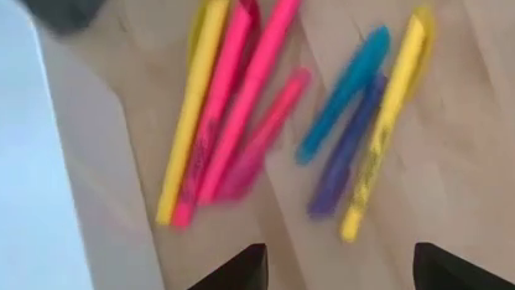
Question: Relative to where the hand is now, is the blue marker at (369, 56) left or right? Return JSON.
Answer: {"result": "right"}

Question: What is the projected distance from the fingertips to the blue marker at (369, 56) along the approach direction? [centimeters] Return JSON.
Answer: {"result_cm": 13.7}

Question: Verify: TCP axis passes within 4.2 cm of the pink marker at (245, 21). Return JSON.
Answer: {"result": false}

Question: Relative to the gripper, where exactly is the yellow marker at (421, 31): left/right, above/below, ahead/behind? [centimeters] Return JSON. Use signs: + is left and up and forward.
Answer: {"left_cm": -5.2, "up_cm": 6.5, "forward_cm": 14.0}

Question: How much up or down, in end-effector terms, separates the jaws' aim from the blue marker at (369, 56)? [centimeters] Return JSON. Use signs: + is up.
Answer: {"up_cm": 5.2}

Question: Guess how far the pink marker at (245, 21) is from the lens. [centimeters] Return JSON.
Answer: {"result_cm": 21.8}

